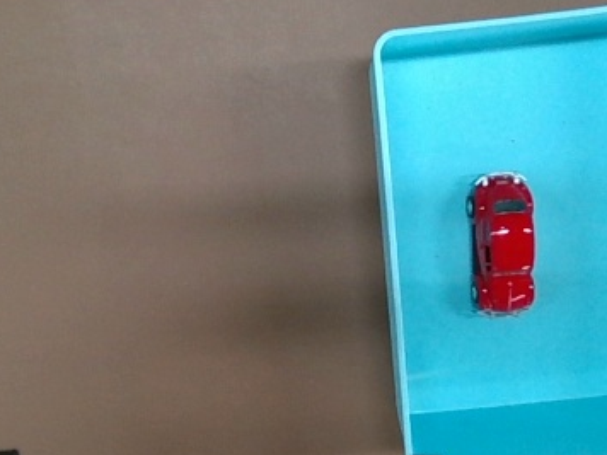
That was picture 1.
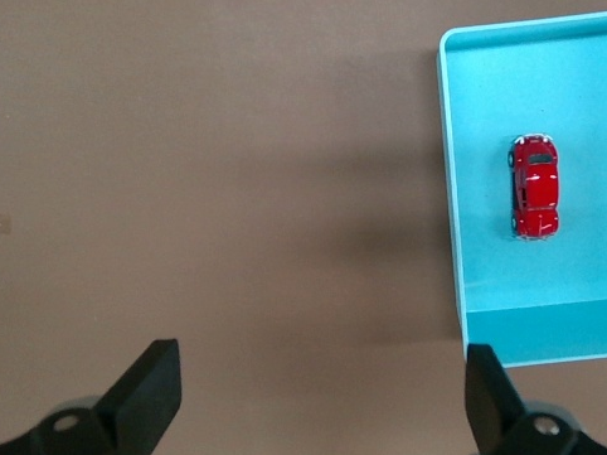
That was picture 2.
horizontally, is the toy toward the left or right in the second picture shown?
right
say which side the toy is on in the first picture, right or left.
right
